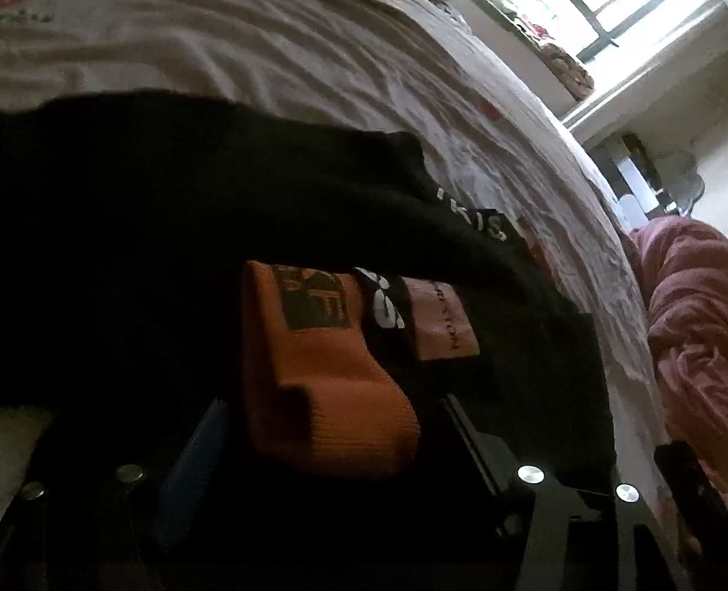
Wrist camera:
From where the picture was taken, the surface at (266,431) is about 10.1 centimeters away.
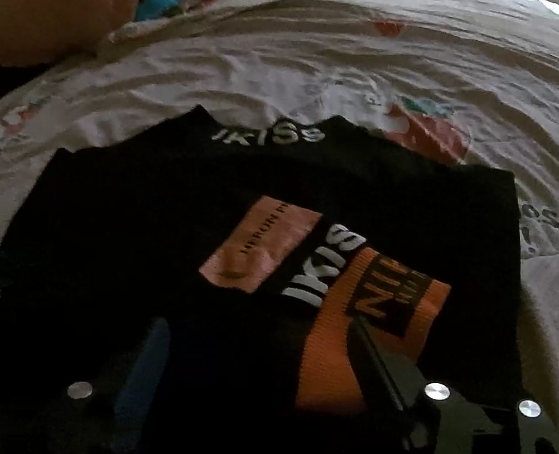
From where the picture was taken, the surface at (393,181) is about 21.5 centimeters away.
